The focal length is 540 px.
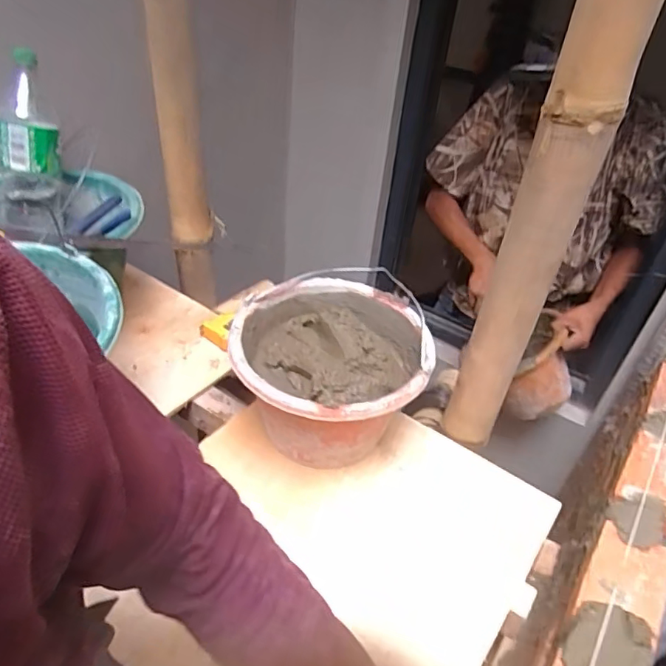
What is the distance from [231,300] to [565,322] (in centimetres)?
70.6

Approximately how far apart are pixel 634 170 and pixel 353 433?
915 mm

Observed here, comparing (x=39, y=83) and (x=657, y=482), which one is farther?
(x=657, y=482)

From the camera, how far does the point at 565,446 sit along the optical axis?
1348 millimetres

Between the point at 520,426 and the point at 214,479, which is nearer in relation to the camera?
the point at 214,479

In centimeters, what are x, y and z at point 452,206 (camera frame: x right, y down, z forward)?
(28.8, -30.4, 131.8)

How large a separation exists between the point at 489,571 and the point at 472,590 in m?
0.030

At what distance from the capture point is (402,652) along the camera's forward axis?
21.80 inches

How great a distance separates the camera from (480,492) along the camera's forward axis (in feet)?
2.215

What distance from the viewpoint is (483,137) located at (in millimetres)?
1244

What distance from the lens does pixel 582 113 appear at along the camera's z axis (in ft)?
1.626

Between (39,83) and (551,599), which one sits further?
(551,599)

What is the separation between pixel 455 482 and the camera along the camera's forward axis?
68.5cm

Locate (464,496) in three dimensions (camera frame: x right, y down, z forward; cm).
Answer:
(16.7, 20.8, 67.2)

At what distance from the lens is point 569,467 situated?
4.511 ft

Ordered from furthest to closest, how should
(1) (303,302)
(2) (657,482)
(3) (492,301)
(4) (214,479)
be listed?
(2) (657,482), (1) (303,302), (3) (492,301), (4) (214,479)

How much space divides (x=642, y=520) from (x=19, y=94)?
108.6 centimetres

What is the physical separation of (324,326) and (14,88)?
0.548m

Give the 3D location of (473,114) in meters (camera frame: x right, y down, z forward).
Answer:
(0.323, -0.501, 1.265)

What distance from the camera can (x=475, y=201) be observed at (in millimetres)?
1325

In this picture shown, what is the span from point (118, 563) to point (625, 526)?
2.534 feet

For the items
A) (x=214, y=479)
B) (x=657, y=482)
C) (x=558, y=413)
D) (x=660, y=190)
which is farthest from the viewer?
(x=558, y=413)

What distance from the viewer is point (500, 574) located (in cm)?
60.5
